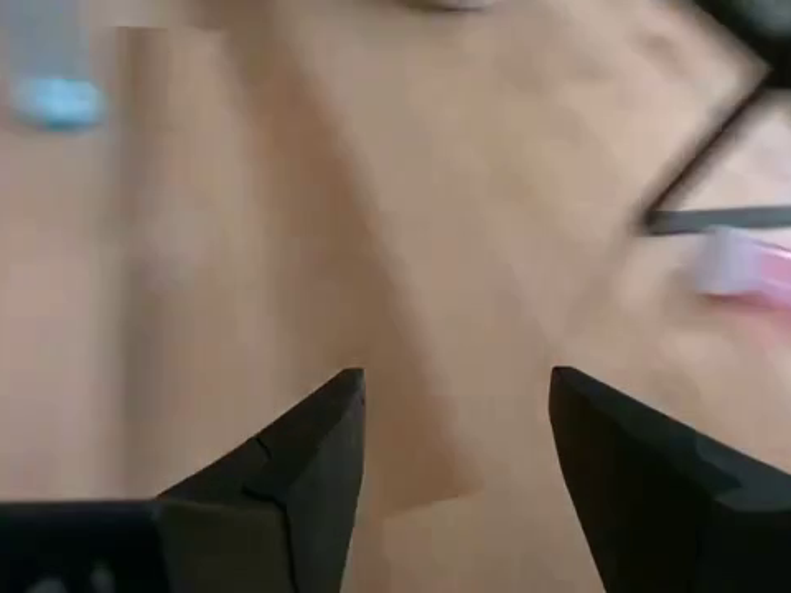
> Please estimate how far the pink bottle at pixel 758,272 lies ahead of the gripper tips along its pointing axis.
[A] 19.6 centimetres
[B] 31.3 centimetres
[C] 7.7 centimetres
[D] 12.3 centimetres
D
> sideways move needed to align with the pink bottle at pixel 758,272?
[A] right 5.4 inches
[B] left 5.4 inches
A
